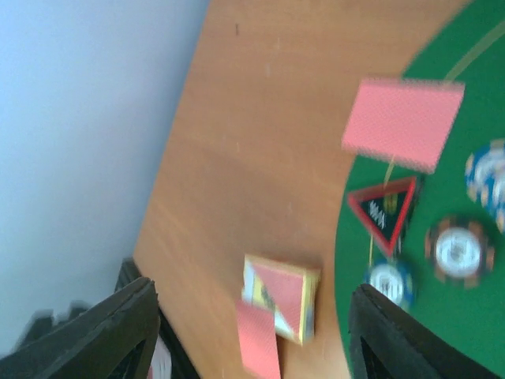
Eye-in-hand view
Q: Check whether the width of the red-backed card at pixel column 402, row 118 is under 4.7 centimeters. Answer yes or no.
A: no
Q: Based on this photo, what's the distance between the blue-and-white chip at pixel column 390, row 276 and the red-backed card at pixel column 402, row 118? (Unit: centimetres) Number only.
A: 12.8
